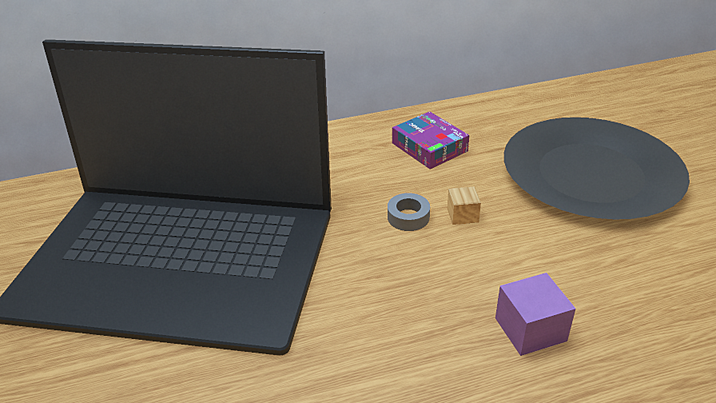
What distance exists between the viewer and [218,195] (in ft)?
2.786

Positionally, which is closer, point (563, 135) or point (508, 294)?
point (508, 294)

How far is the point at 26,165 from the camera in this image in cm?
108.8

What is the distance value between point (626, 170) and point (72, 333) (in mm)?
734

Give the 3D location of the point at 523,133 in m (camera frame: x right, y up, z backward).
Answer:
(0.244, 0.100, -0.951)

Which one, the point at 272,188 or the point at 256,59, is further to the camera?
the point at 272,188

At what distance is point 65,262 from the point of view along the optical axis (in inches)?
30.38

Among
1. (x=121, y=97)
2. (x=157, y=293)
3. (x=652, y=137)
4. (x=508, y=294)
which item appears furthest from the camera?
(x=652, y=137)

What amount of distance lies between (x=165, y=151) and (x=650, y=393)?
62.0cm

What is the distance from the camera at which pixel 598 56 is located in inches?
51.39

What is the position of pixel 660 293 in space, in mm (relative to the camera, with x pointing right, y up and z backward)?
(338, -102, -718)

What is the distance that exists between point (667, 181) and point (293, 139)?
0.499m

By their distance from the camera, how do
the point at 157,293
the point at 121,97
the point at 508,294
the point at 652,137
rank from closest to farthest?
the point at 508,294, the point at 157,293, the point at 121,97, the point at 652,137

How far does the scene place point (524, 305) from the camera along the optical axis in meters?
0.643

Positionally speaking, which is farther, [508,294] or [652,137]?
[652,137]

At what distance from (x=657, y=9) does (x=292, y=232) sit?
3.049 ft

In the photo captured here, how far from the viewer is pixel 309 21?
1.082 meters

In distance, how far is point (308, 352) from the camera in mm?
669

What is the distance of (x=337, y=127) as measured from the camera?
3.331 ft

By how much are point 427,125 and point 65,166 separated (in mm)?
629

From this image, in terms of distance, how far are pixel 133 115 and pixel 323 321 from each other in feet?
1.172

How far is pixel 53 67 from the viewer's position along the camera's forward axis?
789 millimetres

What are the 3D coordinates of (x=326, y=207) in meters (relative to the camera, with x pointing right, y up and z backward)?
(-0.041, -0.008, -0.831)
